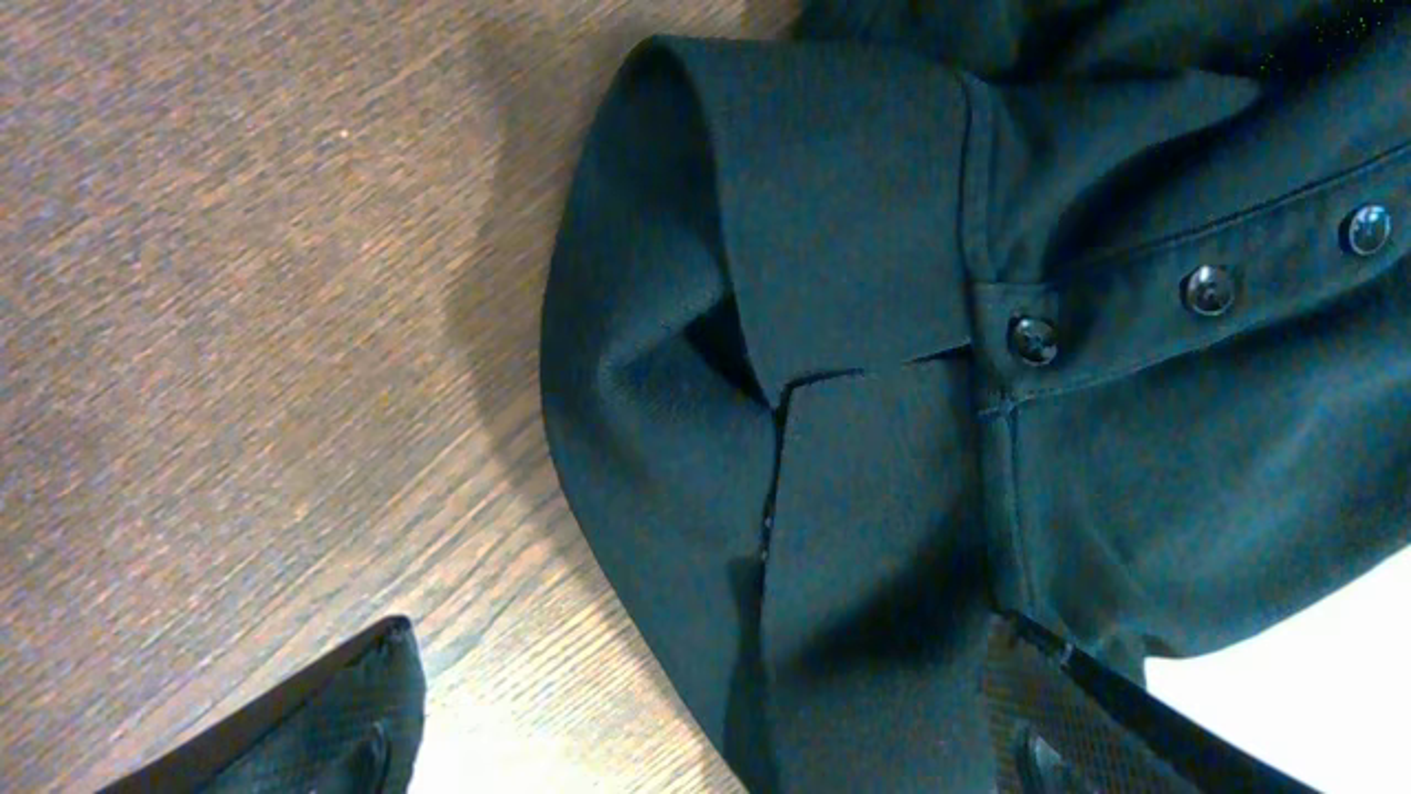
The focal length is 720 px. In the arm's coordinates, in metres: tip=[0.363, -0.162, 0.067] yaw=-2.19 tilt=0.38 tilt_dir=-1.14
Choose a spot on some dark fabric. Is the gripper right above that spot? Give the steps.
Dark fabric: at (942, 168)
Where the gripper would land: (647, 517)
Offset right in the picture ≈ 0.064 m
Offset up in the picture ≈ 0.076 m
Picture right, in the arm's axes = (cos(yaw), sin(yaw)) = (cos(-2.19), sin(-2.19)) = (-0.580, -0.814)
Picture up, in the arm's axes = (-sin(yaw), cos(yaw)) = (0.814, -0.580)
Move = offset right × picture right + offset up × picture up = 0.064 × (-0.580, -0.814) + 0.076 × (0.814, -0.580) = (0.025, -0.096) m
Goal = tip + move = (0.363, -0.162) + (0.025, -0.096) = (0.388, -0.258) m
Length of the move = √(0.025² + (-0.096)²) = 0.099 m
Lined up (within 0.02 m)? 0.099 ≥ 0.02, so no
